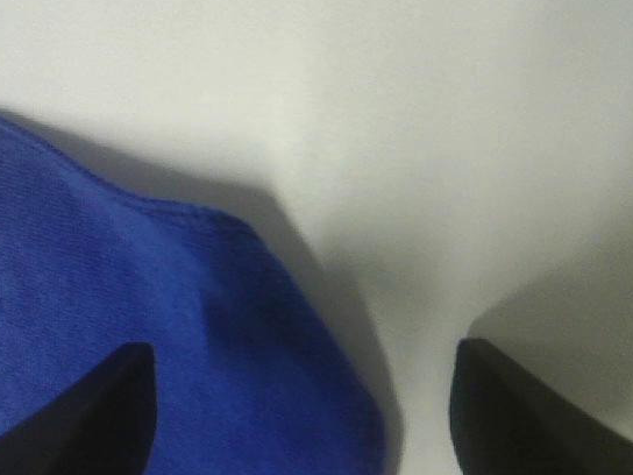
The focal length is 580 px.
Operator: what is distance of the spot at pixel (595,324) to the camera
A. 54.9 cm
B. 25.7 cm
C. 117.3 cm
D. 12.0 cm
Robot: D. 12.0 cm
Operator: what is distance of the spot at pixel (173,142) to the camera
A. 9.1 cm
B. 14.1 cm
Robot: B. 14.1 cm
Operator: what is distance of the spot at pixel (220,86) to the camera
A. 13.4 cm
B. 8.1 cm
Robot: A. 13.4 cm
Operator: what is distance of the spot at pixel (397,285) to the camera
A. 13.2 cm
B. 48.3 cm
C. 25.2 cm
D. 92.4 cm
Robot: A. 13.2 cm
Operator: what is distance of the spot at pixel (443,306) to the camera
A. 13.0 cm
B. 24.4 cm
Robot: A. 13.0 cm
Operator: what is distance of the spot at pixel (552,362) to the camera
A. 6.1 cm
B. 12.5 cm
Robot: B. 12.5 cm
